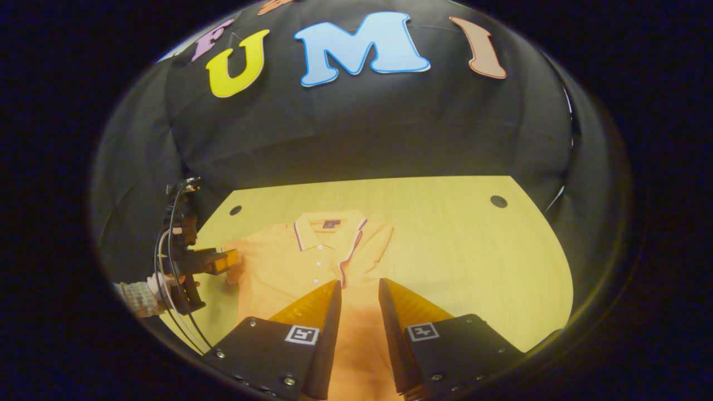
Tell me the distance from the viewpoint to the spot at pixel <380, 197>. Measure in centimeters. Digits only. 52.1
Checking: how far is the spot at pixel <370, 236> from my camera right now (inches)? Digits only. 14.9
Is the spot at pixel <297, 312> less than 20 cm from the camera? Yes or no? Yes.
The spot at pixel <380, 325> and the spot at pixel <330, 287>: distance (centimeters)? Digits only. 17.2
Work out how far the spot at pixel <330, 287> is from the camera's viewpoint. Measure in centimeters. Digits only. 13.6
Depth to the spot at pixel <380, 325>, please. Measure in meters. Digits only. 0.221
